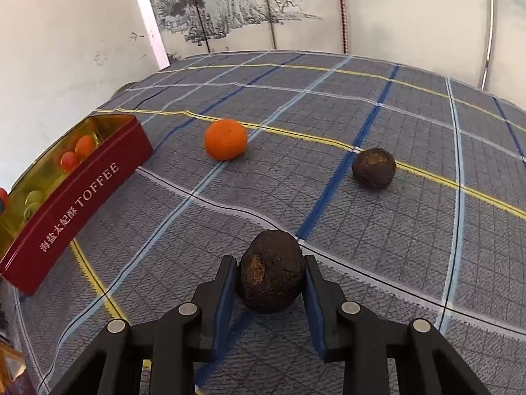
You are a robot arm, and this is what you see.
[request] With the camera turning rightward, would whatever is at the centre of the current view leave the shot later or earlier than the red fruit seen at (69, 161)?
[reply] Later.
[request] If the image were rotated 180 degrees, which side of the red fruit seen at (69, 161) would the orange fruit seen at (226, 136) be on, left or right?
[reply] Left.
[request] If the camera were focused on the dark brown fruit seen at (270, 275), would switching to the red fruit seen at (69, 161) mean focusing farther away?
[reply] Yes.
